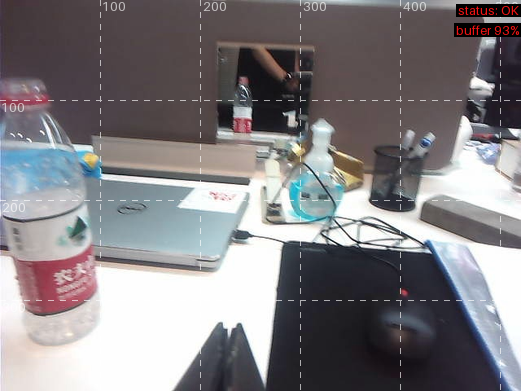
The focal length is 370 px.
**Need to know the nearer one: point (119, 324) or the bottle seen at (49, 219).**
The bottle seen at (49, 219)

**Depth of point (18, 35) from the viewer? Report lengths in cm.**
Roughly 80.8 cm

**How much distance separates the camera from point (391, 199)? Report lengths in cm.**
Roughly 65.1 cm

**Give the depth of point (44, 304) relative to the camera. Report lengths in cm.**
Roughly 31.2 cm

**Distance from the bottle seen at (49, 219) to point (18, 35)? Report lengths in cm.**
Roughly 73.6 cm

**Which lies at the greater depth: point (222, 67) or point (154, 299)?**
Point (222, 67)

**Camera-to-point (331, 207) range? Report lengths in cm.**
Roughly 58.5 cm

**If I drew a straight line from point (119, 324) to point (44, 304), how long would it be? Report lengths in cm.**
Roughly 7.2 cm

